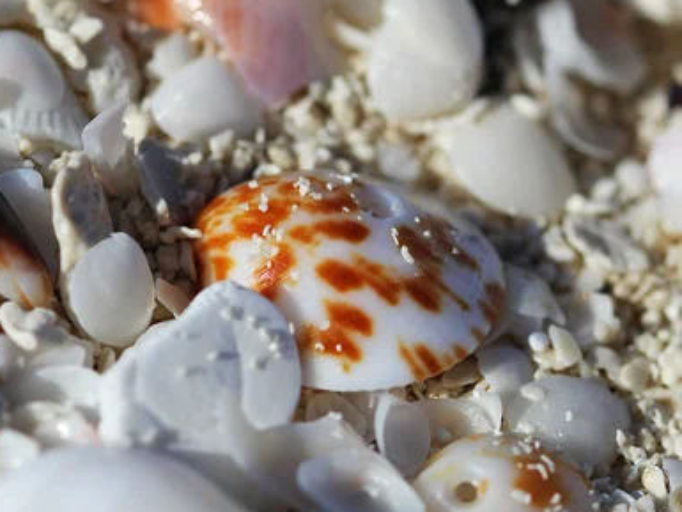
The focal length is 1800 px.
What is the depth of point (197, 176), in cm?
13.4
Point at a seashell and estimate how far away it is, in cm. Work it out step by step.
Location: (356, 275)
Endpoints: (201, 215), (488, 328)
Size in the image = √((488 − 201)² + (328 − 215)²) = 308 px
Physical size ≈ 2.1 cm
Depth = focal length × physical size / size in the image = 1800 × 2.1 / 308 = 12.3 cm
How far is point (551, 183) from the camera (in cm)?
14.1
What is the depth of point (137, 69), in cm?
14.0
